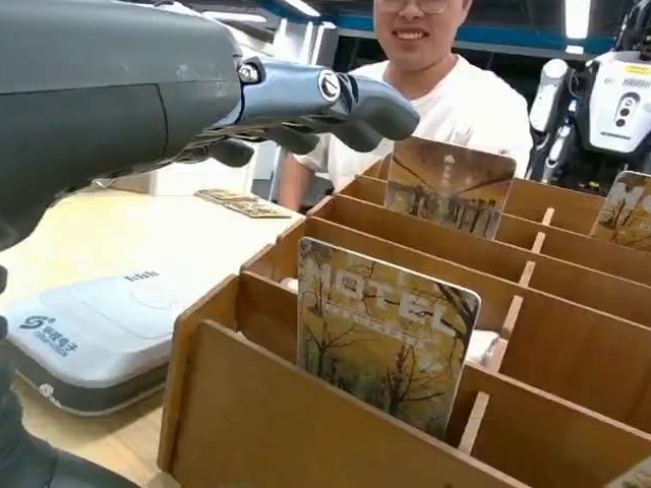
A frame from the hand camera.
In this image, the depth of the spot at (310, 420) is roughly 0.138 m.
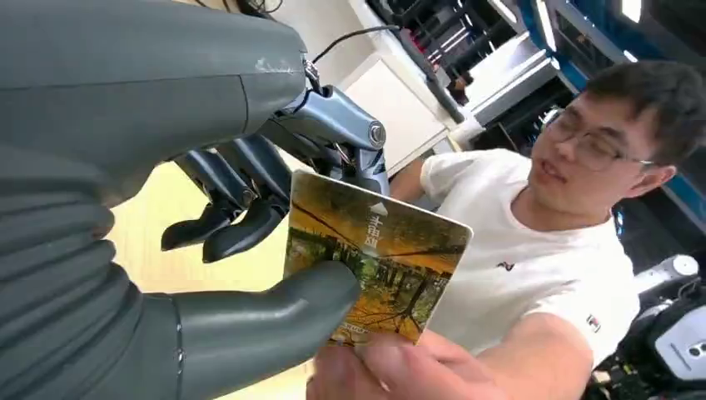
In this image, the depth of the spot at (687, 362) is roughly 1.425 m.
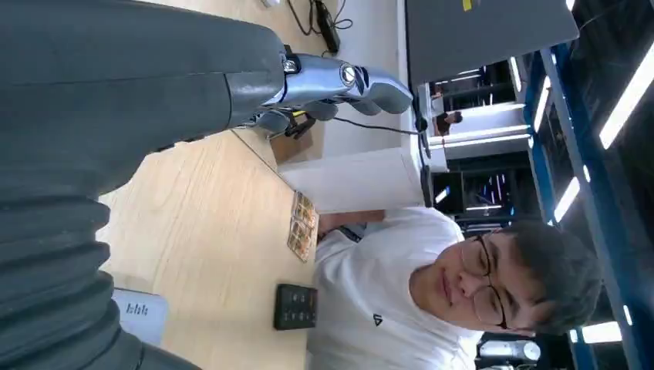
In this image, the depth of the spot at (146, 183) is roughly 0.359 m.
